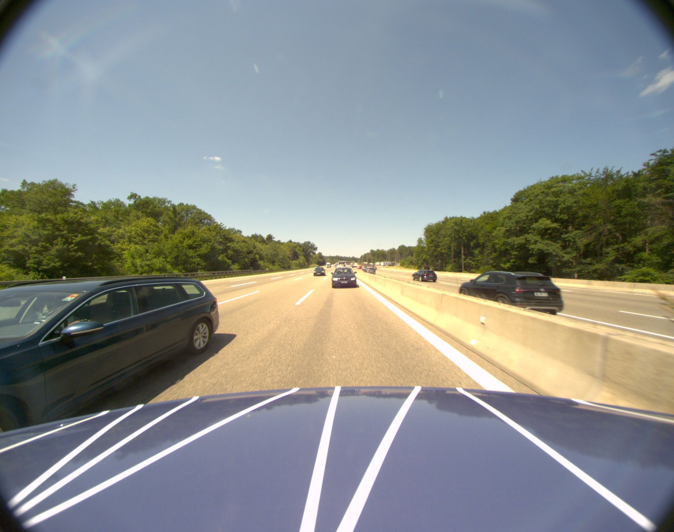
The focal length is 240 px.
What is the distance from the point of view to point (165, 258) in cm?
3636

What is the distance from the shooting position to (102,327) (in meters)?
3.02

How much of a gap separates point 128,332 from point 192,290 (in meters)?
1.66

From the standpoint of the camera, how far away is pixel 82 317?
8.35 ft

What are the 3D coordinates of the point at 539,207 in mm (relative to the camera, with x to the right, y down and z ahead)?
(40990, -12480, 48279)

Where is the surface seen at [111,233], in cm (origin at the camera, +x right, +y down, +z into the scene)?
(-4070, -626, 4247)

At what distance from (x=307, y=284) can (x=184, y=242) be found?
110ft

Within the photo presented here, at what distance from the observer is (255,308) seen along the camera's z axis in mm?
9718

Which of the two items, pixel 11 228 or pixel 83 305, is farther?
pixel 11 228

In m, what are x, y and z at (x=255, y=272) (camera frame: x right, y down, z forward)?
(-18.85, 0.98, 53.81)

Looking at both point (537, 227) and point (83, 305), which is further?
point (537, 227)

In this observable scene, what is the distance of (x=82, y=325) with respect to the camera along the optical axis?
8.09 ft

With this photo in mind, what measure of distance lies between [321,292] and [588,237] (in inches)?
2152

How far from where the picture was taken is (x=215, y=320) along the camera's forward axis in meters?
4.93

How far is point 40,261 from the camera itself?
19.3 meters

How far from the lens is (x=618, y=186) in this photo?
136ft

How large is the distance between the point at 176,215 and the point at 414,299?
211 feet

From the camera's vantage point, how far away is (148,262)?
1219 inches

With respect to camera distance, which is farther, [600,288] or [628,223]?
[628,223]

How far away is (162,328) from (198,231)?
49.7m

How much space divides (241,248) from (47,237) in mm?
36905

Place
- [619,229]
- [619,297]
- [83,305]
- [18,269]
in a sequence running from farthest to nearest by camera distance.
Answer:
1. [619,229]
2. [18,269]
3. [619,297]
4. [83,305]

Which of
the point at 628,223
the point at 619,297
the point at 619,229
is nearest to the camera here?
the point at 619,297
